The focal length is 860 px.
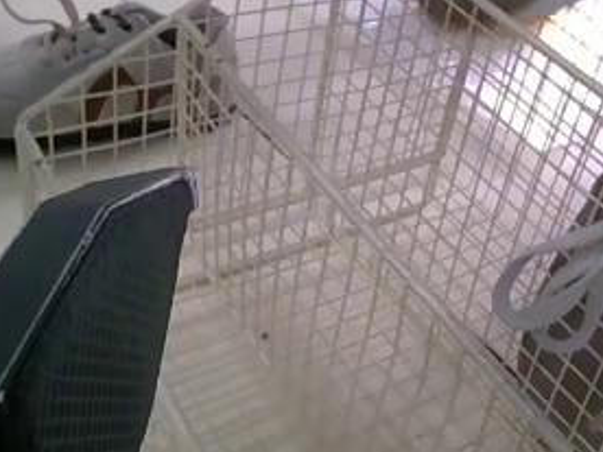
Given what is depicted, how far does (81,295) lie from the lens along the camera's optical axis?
72 millimetres

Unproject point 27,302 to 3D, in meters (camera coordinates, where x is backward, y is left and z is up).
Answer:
(-0.068, 0.021, -0.006)

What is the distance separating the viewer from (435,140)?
0.44m

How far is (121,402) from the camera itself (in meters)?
0.08

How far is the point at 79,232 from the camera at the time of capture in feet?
0.25

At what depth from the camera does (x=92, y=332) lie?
0.07 metres

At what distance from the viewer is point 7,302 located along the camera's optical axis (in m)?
0.07

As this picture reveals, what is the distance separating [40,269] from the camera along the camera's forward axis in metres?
0.07

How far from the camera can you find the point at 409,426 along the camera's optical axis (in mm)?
351

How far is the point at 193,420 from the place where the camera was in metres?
0.35

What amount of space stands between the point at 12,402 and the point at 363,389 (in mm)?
312

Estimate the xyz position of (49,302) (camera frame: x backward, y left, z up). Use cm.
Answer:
(-6.8, 1.9, -0.6)

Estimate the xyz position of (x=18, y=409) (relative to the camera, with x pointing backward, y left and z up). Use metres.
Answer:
(-0.063, 0.020, -0.013)
